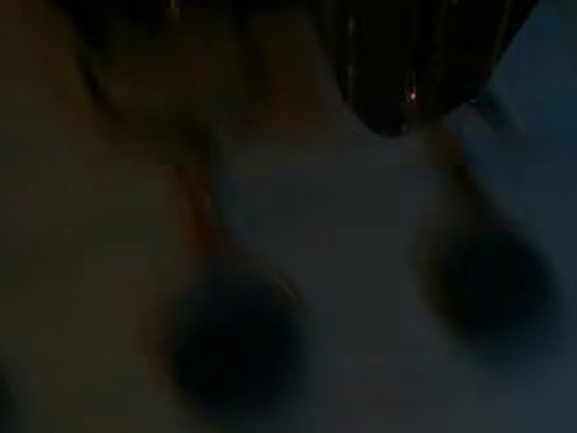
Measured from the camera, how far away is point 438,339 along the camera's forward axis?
0.425 ft

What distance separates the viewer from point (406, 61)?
87 millimetres

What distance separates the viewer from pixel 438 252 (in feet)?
0.438

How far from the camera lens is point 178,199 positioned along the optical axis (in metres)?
0.128

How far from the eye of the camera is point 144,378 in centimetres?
12.4

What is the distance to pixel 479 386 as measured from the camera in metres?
0.127

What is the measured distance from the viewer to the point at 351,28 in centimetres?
8.2

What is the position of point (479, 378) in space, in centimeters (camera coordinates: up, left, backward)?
(-2.7, -3.2, -12.8)

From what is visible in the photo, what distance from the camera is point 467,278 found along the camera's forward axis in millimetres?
133

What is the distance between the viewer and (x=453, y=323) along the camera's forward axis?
131mm
